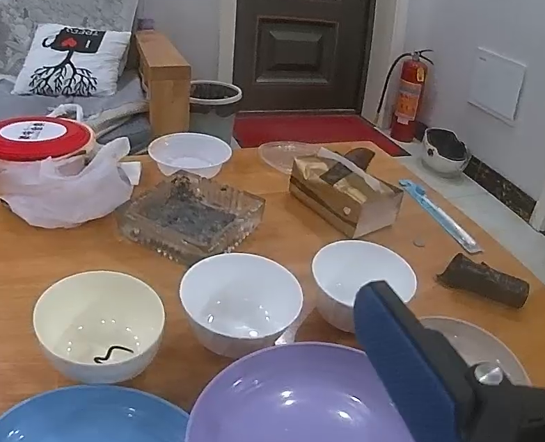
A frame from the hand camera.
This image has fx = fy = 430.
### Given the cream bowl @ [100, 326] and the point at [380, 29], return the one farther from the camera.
The point at [380, 29].

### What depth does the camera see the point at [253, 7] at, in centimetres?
200.0 cm.

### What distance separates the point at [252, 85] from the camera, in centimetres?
224.1 cm.

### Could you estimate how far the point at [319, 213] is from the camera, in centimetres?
65.5 cm.

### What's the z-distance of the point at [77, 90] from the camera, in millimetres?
1309 mm.

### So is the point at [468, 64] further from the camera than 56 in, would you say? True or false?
True.

